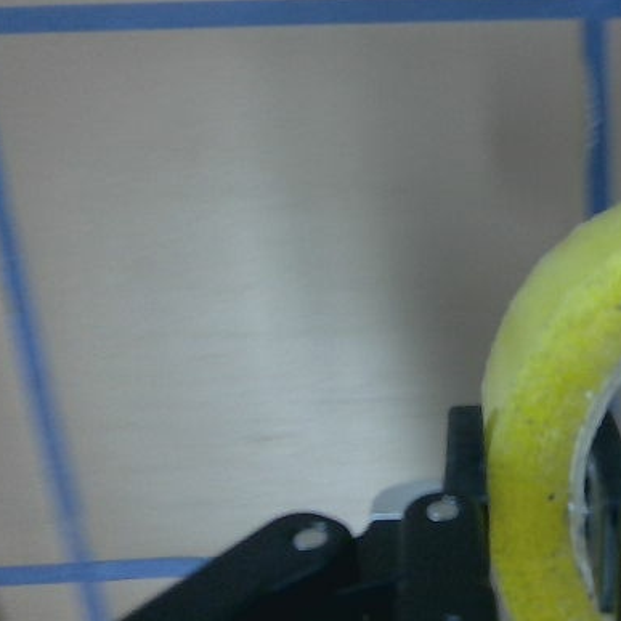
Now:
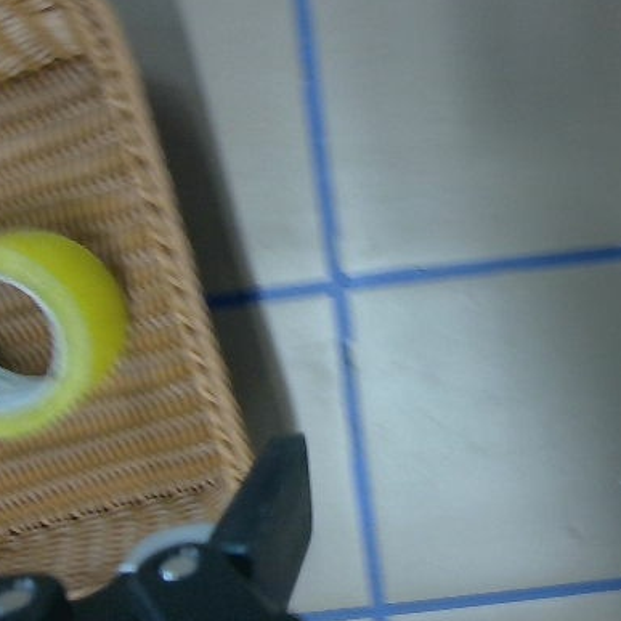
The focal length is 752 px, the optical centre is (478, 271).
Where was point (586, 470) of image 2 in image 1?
out of view
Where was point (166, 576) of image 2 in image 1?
on the gripper
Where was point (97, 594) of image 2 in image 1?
on the gripper
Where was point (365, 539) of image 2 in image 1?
out of view
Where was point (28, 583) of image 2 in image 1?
on the gripper
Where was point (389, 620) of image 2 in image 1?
out of view
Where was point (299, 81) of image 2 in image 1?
out of view
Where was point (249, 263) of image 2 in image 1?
out of view
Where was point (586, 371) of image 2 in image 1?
out of view
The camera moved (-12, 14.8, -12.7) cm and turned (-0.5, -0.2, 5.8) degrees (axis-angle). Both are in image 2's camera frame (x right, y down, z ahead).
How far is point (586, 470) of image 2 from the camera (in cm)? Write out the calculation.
Match in image 1: out of view, so can't triangulate
Depth by eye ≈ 49.9 cm
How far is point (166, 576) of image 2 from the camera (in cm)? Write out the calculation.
Match in image 1: it moves with the camera, so can't triangulate
Depth by eye ≈ 9.6 cm
